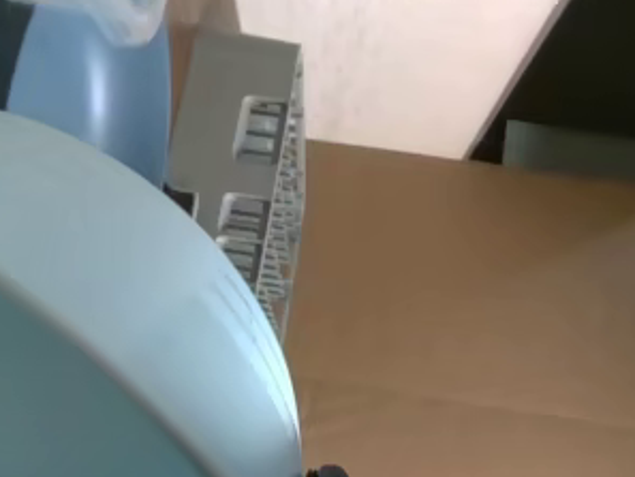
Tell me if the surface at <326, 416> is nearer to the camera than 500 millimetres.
No
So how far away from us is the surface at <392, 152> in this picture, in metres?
About 1.206 metres
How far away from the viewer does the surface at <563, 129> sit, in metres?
About 1.341 metres
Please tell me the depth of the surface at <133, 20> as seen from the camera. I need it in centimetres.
About 17.7 centimetres
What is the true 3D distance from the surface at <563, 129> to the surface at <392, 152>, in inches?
About 14.5 inches
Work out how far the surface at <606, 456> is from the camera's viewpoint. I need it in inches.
About 44.3 inches
